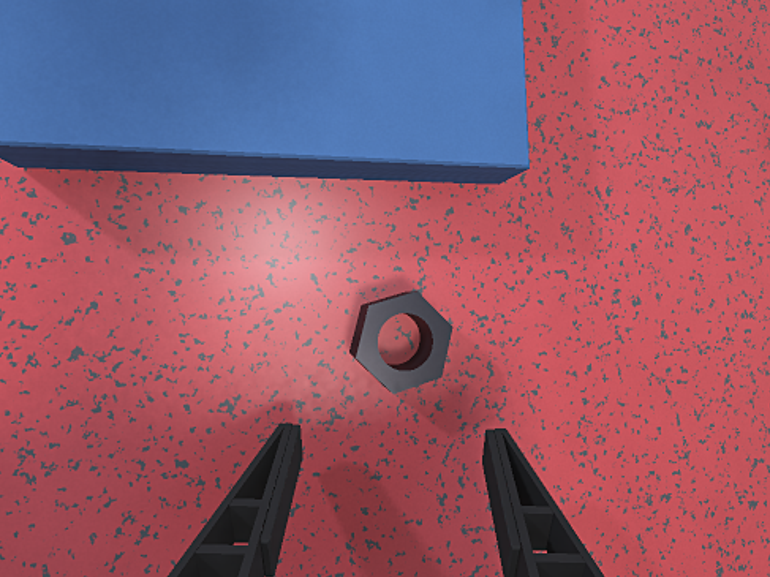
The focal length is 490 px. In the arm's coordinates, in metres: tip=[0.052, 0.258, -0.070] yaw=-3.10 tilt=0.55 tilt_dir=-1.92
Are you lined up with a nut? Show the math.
Nut: at (427, 348)
Where the gripper would land: (380, 427)
Gap right in the image: about 0.011 m
Gap up in the image: about 0.025 m
Image right, in the arm's axes = (cos(yaw), sin(yaw)) = (cos(-3.10), sin(-3.10)) = (-0.999, -0.042)
Image up, in the arm's axes = (-sin(yaw), cos(yaw)) = (0.042, -0.999)
Move = gap right * image right + gap up * image up = 0.011 * (-0.999, -0.042) + 0.025 * (0.042, -0.999) = (-0.010, -0.025) m
Goal = tip + move = (0.052, 0.258) + (-0.010, -0.025) = (0.042, 0.233) m
Distance to move = sqrt((-0.010)^2 + (-0.025)^2) = 0.027 m
Lined up (within 0.02 m)? 0.027 >= 0.02, so no
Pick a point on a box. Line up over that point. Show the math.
Box: at (253, 26)
Where the gripper would land: (380, 427)
Gap right in the image: about -0.042 m
Gap up in the image: about 0.109 m
Image right, in the arm's axes = (cos(yaw), sin(yaw)) = (cos(-3.10), sin(-3.10)) = (-0.999, -0.042)
Image up, in the arm's axes = (-sin(yaw), cos(yaw)) = (0.042, -0.999)
Move = gap right * image right + gap up * image up = -0.042 * (-0.999, -0.042) + 0.109 * (0.042, -0.999) = (0.047, -0.107) m
Goal = tip + move = (0.052, 0.258) + (0.047, -0.107) = (0.099, 0.151) m
Distance to move = sqrt(0.047^2 + (-0.107)^2) = 0.117 m
Lined up already (within 0.02 m)? 0.117 >= 0.02, so no
